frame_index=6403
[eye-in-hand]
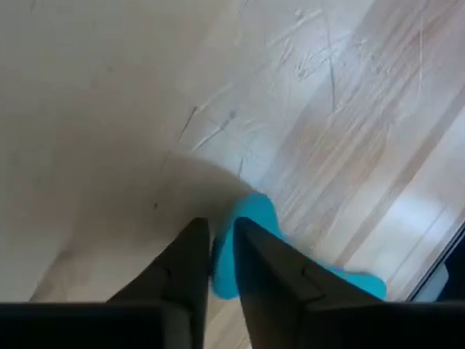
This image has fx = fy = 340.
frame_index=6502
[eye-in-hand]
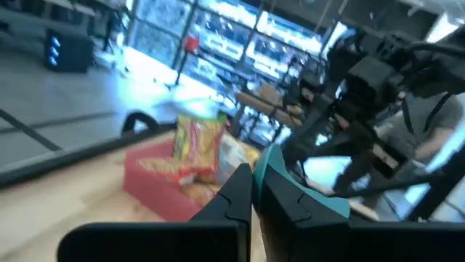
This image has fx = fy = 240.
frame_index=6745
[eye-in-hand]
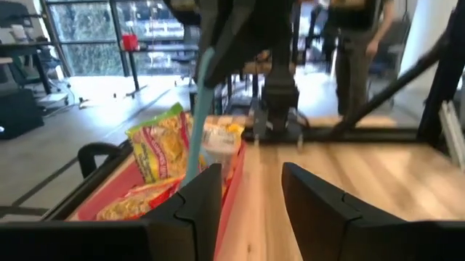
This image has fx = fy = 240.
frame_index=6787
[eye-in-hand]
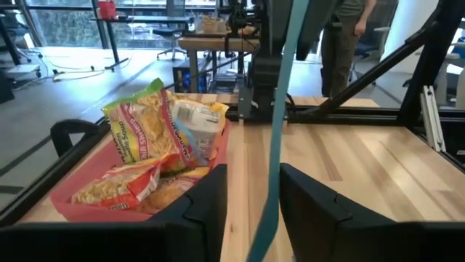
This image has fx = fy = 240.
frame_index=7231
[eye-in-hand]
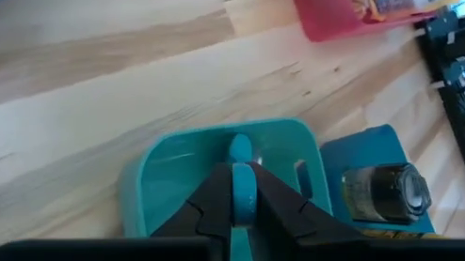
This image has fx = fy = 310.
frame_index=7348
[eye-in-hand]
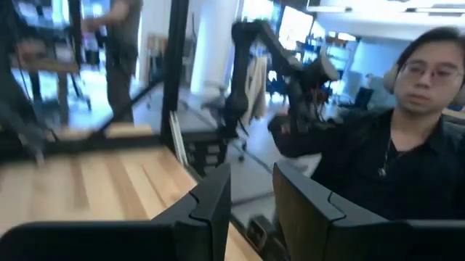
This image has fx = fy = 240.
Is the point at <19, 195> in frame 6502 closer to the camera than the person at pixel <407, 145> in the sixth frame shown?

Yes

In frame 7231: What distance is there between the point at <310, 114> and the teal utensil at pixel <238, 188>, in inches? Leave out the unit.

11.1

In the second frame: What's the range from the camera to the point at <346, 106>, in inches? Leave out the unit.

12.7

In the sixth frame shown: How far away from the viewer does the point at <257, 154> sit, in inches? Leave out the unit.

108.2

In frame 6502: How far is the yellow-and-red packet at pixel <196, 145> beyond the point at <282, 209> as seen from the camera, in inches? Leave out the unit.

16.2

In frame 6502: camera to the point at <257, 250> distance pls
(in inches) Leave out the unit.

16.7

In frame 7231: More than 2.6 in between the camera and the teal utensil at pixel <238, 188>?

Yes

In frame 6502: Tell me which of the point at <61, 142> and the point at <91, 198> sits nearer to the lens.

point at <91, 198>

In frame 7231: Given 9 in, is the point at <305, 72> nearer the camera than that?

No

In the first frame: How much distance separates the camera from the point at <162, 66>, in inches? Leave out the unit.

3.2

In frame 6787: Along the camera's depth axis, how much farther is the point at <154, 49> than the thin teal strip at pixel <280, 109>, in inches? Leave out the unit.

163.2

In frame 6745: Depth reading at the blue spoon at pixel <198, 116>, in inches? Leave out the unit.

6.5

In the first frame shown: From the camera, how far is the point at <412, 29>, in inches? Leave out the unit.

5.4

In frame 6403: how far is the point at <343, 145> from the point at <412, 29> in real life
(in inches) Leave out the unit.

2.0

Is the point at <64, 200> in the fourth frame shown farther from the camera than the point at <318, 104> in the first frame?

Yes

